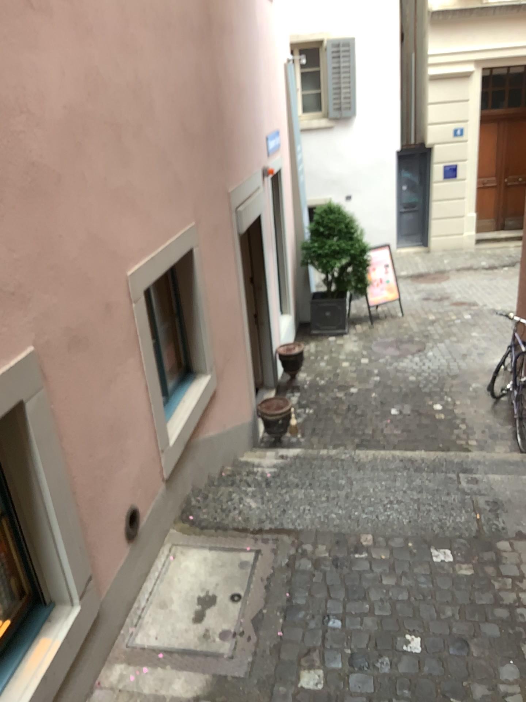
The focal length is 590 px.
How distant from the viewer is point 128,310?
2.94m

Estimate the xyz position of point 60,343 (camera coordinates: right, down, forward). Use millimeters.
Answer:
(-776, -2, 2268)

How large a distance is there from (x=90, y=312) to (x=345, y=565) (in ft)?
5.89

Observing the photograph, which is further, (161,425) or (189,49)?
(189,49)

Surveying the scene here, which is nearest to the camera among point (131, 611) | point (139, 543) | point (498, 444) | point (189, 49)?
point (131, 611)

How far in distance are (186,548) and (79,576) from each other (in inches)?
38.0

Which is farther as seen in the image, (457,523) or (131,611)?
(457,523)

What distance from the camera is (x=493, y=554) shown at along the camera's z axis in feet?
9.91

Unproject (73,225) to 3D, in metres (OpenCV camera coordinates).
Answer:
(-0.76, -0.48, 2.38)

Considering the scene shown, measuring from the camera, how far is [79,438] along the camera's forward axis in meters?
2.42

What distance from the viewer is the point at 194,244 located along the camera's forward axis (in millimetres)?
3918

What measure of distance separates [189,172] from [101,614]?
2699mm

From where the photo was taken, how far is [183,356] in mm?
3918

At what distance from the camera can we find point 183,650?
2639 millimetres

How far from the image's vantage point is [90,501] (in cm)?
252

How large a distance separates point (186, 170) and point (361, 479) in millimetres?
2364

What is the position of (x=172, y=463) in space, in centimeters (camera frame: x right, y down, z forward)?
(-56, 76, 373)

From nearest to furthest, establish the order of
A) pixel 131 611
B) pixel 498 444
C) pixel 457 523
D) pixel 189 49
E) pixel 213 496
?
pixel 131 611, pixel 457 523, pixel 213 496, pixel 189 49, pixel 498 444

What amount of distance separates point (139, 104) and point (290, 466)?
8.93 ft

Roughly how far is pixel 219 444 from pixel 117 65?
2.84 m

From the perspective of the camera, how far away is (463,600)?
2758 millimetres

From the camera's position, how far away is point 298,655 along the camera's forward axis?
255 cm

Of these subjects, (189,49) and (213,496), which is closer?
(213,496)
